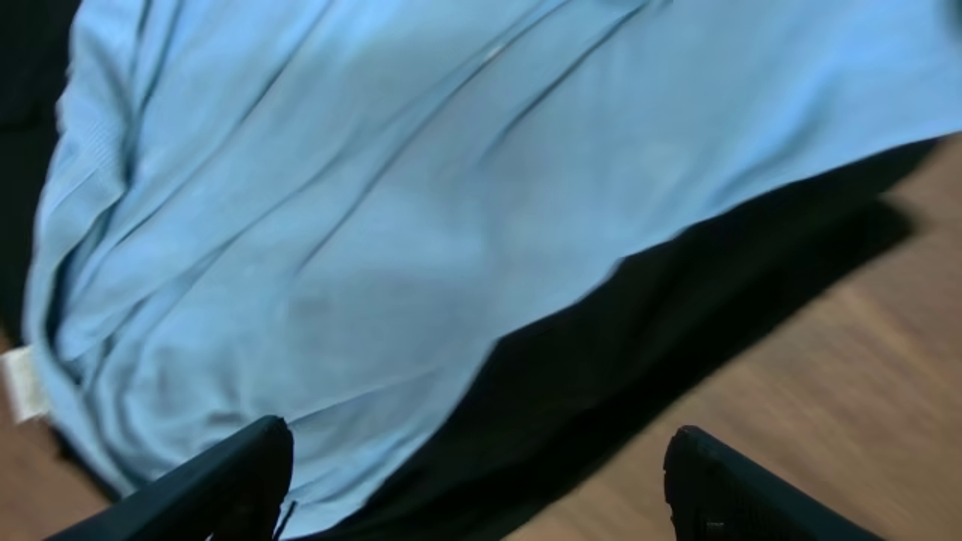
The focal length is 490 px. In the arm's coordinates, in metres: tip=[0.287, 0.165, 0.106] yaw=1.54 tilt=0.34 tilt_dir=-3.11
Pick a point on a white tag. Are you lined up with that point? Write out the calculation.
White tag: at (24, 389)
Going straight down, the gripper lands at: (485, 328)
Error right in the picture ≈ -0.194 m
Error up in the picture ≈ -0.032 m
Picture right, in the arm's axes = (cos(yaw), sin(yaw)) = (cos(1.54), sin(1.54)) = (0.031, 1.000)
Picture up, in the arm's axes = (-sin(yaw), cos(yaw)) = (-1.000, 0.031)
Move = error right × picture right + error up × picture up = -0.194 × (0.031, 1.000) + (-0.032) × (-1.000, 0.031) = (0.026, -0.195) m
New position = tip + move = (0.287, 0.165) + (0.026, -0.195) = (0.313, -0.030) m
Distance to move = √(0.026² + (-0.195)²) = 0.197 m
Lined up (within 0.02 m)? 0.197 ≥ 0.02, so no
